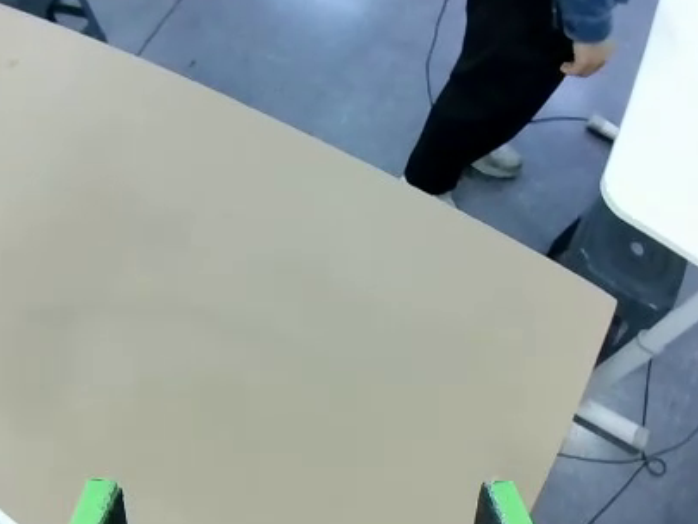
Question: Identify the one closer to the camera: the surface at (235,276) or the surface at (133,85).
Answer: surface at (235,276)

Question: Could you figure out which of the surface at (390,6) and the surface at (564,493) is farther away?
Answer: surface at (390,6)

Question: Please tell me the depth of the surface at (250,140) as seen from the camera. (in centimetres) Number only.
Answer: 81.1

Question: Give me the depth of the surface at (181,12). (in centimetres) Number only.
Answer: 219.1

